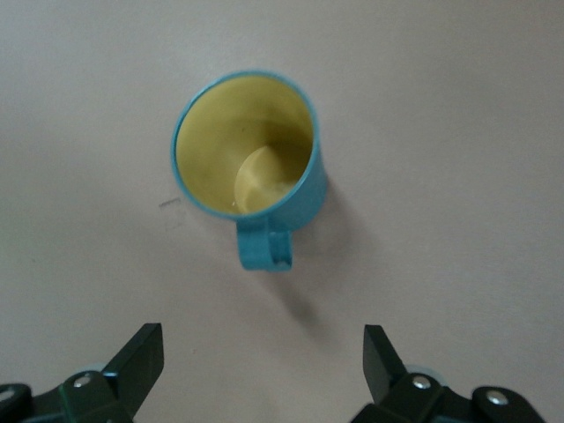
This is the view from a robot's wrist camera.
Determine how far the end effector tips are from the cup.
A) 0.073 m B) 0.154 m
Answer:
B
